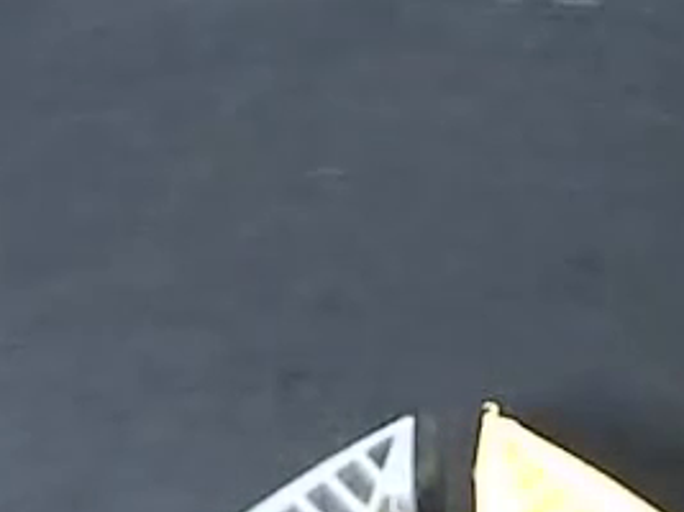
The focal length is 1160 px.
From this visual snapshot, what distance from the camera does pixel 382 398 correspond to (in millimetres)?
140

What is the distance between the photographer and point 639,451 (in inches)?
5.26

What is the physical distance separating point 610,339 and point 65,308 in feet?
0.215

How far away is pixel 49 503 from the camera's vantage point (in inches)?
5.63

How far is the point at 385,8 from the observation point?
0.144 metres

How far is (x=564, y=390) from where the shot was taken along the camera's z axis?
0.446 ft

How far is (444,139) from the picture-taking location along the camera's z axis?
14.1 centimetres

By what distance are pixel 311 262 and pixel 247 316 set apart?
0.010 m

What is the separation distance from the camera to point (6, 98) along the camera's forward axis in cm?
14.9

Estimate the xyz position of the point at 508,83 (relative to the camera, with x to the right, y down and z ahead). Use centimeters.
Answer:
(2.0, -2.1, 13.9)

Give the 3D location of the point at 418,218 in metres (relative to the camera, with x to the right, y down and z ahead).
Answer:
(0.009, -0.005, 0.141)

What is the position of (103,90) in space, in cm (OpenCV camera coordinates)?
(-2.9, -2.0, 14.8)

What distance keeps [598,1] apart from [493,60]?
0.015 metres

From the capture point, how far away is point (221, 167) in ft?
0.476

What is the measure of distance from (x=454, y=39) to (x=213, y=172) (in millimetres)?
33

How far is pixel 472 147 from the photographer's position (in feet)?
0.460

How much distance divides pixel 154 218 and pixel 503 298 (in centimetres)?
4.3

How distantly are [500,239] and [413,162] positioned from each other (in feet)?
0.047
